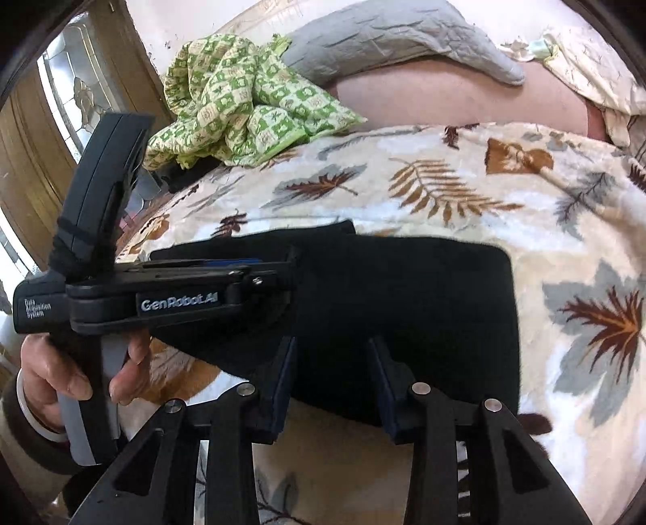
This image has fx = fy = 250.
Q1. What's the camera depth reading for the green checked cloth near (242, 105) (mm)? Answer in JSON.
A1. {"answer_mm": 438}

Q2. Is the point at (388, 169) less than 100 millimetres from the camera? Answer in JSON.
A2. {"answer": false}

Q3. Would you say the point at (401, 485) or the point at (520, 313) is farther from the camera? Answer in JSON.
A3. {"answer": "point at (520, 313)"}

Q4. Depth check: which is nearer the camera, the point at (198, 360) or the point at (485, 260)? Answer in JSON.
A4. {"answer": "point at (485, 260)"}

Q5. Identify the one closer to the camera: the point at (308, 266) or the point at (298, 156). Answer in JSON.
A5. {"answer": "point at (308, 266)"}

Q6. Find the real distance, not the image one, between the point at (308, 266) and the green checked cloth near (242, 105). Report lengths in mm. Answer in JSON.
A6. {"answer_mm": 497}

